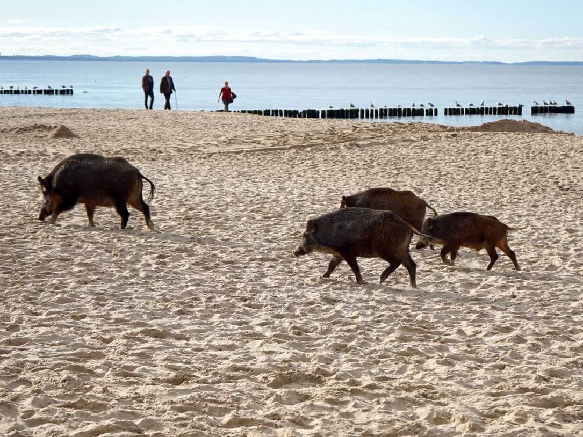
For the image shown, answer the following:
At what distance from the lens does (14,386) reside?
963cm

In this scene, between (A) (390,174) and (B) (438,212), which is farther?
(A) (390,174)

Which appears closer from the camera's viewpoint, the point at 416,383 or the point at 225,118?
the point at 416,383

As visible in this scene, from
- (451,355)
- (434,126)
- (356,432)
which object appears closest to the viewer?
(356,432)

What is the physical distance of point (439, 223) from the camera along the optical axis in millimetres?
17296

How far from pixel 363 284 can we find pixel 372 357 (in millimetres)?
4465

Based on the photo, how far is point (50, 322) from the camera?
12.3 m

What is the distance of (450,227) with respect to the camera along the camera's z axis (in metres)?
17.1

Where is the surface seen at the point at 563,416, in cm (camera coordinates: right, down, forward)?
(174, 126, 912)

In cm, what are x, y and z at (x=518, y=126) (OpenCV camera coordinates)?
(729, -294, 4578)

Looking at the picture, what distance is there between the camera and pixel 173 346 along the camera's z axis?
11415 mm

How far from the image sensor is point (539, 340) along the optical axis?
12.0 m

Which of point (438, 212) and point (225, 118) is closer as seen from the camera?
point (438, 212)

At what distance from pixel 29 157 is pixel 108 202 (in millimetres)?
14011

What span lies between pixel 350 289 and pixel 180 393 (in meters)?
5.69

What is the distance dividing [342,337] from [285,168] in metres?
20.1

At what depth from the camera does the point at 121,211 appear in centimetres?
2019

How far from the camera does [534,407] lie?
9.40m

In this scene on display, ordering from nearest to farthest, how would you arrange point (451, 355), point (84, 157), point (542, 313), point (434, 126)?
point (451, 355) → point (542, 313) → point (84, 157) → point (434, 126)

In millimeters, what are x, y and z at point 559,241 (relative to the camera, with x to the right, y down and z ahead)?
(3619, 315, 19263)

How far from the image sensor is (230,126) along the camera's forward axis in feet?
150

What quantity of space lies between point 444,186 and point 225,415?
19025mm

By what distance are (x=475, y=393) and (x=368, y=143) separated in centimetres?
2880
